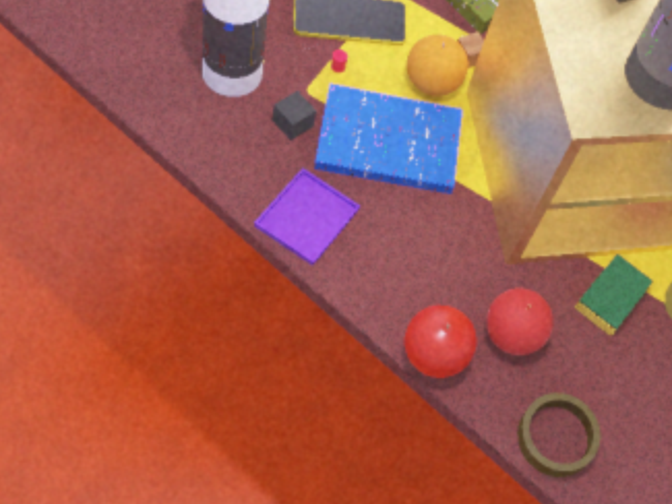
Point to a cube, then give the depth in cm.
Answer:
[294, 116], 142.4 cm

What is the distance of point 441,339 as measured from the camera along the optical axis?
1266mm

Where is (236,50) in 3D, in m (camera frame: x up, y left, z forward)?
(0.244, 0.119, 1.386)

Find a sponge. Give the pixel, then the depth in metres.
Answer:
[613,294], 1.370 metres

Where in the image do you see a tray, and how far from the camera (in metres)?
[307,215], 1.402 metres

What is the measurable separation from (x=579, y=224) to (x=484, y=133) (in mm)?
170

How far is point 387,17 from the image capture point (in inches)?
60.98

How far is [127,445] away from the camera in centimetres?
212.0

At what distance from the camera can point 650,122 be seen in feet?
3.817

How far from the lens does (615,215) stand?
1435mm

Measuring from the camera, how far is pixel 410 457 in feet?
7.085

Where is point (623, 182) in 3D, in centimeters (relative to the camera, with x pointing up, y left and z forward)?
(8.0, -33.5, 129.2)

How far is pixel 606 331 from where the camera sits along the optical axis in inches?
53.92

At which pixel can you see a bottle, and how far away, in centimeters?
(234, 7), 131.3 centimeters

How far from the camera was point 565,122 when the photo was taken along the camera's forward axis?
1.158 m
